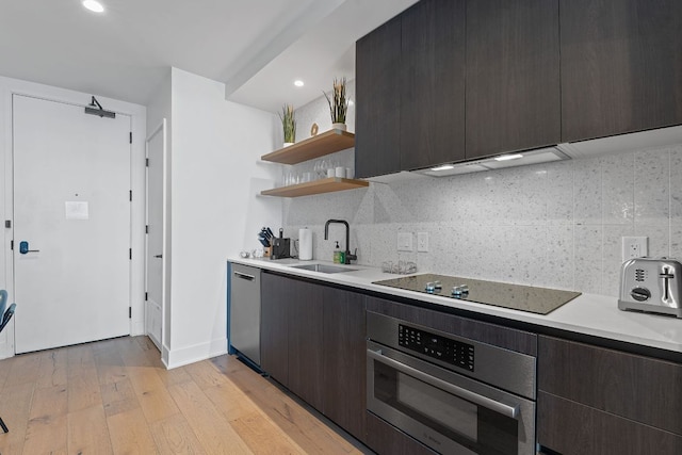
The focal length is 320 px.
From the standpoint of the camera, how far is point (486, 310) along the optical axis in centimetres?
119

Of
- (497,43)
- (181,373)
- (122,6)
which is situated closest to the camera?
(497,43)

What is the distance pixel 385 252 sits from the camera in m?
2.40

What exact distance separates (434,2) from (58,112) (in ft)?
12.1

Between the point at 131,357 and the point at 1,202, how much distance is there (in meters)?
1.88

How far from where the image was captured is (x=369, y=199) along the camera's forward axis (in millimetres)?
2527

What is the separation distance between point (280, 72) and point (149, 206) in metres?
2.15

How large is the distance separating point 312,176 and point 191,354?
6.39 feet

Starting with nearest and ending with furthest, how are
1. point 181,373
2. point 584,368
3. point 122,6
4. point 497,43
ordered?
1. point 584,368
2. point 497,43
3. point 122,6
4. point 181,373

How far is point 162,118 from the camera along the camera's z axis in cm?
310

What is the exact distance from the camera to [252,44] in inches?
98.0

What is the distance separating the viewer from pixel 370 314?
164cm

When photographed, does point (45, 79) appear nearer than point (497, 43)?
No

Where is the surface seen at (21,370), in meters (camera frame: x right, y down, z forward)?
(-2.70, 1.21, 2.75)

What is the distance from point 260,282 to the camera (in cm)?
262

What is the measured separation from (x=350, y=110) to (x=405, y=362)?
194cm

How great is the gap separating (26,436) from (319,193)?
2483 mm

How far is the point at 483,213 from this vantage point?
183 cm

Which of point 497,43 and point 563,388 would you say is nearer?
point 563,388

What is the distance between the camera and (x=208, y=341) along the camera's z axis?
119 inches

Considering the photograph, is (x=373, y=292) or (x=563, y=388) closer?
(x=563, y=388)

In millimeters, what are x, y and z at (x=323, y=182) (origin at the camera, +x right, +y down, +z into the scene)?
(-132, -337, 2441)

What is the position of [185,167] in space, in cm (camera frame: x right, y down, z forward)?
(-138, -53, 289)
